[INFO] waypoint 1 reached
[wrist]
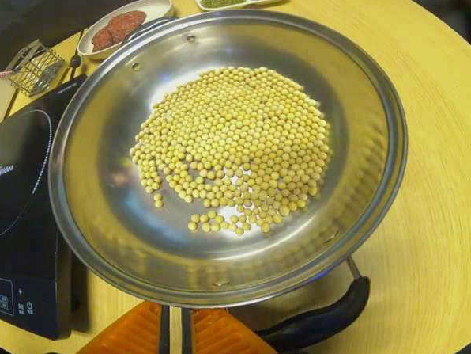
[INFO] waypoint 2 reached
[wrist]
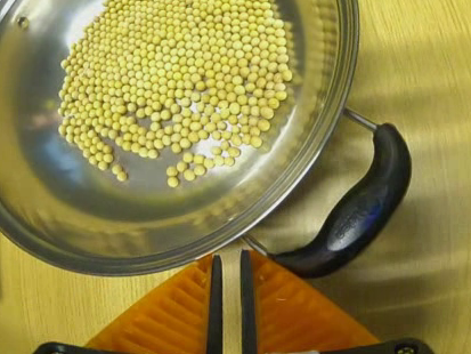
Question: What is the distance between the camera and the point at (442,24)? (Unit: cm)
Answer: ~20.1 centimetres

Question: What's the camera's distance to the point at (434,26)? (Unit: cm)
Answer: ~20.2 centimetres

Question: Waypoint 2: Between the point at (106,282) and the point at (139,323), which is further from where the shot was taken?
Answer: the point at (106,282)

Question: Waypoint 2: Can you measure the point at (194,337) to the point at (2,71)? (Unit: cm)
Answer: ~24.9 centimetres

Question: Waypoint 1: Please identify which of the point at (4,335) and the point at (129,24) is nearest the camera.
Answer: the point at (4,335)

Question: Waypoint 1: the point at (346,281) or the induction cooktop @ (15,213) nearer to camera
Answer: the point at (346,281)

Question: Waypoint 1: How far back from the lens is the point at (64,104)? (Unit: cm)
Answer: ~24.6 centimetres

